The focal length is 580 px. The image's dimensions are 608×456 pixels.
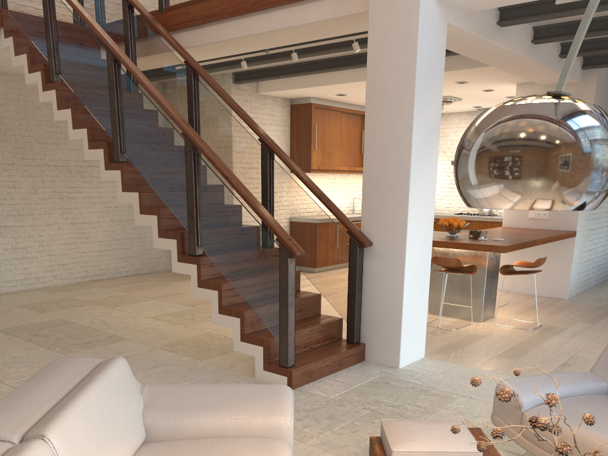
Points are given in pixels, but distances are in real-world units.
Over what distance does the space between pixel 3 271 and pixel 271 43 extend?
4792mm

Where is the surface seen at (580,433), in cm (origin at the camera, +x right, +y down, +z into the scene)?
(129, 95, 262)

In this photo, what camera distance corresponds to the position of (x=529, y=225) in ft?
27.2

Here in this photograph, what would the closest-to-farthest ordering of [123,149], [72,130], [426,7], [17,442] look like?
[17,442], [426,7], [123,149], [72,130]

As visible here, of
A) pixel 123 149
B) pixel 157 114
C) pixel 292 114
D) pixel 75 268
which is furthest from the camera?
pixel 292 114

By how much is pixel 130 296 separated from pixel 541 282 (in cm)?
568

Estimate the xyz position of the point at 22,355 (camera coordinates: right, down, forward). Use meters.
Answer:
(-2.53, 1.13, 5.08)

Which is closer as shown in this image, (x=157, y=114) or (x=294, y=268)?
(x=294, y=268)

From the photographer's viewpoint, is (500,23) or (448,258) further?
(448,258)

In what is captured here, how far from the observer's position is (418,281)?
496 centimetres

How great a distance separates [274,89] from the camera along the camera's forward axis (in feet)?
30.5

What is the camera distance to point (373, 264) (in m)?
4.96

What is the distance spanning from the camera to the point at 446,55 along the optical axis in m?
7.06

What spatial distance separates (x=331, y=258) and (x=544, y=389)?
245 cm

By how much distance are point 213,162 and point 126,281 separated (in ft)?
16.3

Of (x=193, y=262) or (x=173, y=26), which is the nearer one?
(x=193, y=262)

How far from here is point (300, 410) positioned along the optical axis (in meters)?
3.89

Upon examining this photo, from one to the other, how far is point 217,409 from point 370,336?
2.57 metres

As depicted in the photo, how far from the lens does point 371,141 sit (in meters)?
4.93

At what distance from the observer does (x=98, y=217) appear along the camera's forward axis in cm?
912

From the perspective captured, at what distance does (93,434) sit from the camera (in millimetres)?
2043

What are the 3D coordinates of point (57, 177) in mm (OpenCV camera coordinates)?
(-3538, -702, 8603)

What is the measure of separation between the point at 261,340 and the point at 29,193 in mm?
5342
